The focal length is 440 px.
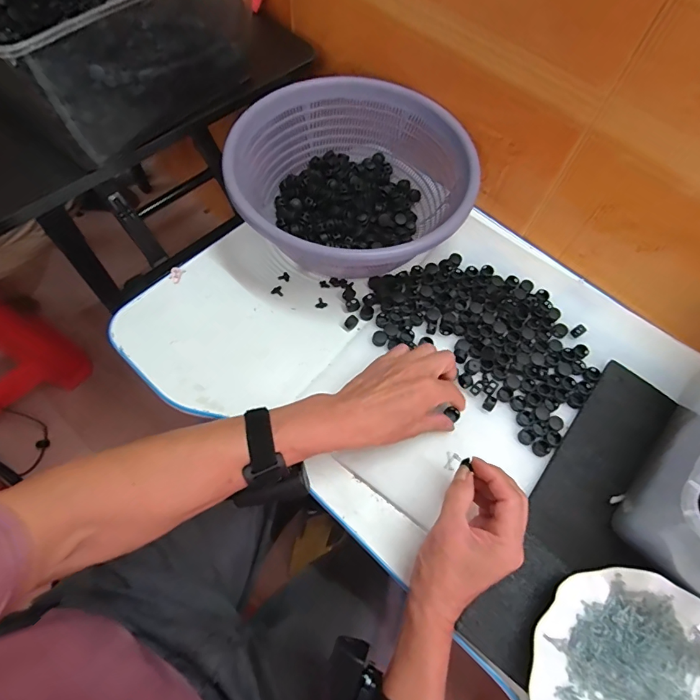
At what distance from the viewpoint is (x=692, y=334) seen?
516 millimetres

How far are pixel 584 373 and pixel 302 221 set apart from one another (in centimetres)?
39.3

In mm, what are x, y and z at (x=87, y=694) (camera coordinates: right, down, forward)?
(-188, 247, 314)

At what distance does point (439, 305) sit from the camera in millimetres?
539

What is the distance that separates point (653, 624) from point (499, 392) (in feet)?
0.783

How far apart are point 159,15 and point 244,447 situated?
532 mm

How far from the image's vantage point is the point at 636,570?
1.290 ft

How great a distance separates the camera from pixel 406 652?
1.167 ft

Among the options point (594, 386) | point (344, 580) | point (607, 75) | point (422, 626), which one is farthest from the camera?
point (344, 580)

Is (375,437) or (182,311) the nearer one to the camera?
(375,437)

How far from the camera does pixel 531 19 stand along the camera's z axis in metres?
0.448

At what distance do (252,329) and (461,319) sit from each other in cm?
25.4

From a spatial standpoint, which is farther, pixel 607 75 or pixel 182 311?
pixel 182 311

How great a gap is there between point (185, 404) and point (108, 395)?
0.858 metres

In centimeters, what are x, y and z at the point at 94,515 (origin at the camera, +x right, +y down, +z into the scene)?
(-18.0, 11.7, 31.0)

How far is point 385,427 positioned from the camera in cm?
40.4

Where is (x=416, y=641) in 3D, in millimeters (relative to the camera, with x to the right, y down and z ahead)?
(53, 236, 354)

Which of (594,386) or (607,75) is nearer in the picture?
(607,75)

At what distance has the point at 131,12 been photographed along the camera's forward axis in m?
0.510

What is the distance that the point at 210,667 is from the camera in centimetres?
42.7

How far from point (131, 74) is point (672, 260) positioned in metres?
0.640

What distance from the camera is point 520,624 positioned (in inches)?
15.22

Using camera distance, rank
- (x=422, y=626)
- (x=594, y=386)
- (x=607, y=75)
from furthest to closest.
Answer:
1. (x=594, y=386)
2. (x=607, y=75)
3. (x=422, y=626)
